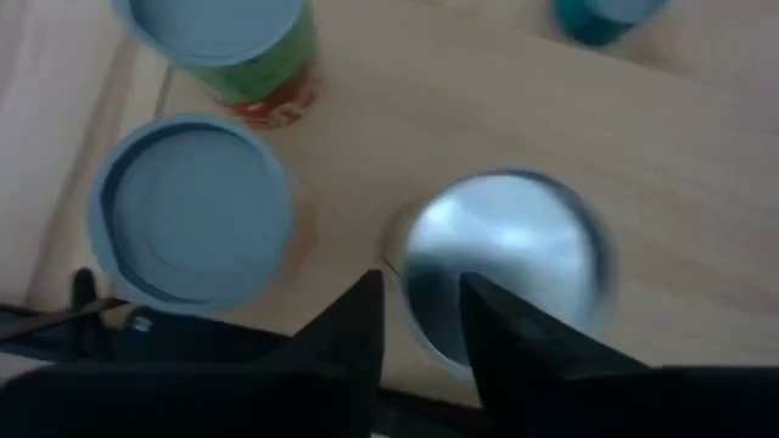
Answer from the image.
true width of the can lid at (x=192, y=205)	6.1 cm.
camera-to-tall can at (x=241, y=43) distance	13.1 cm.
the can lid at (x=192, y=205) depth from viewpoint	13.0 cm.
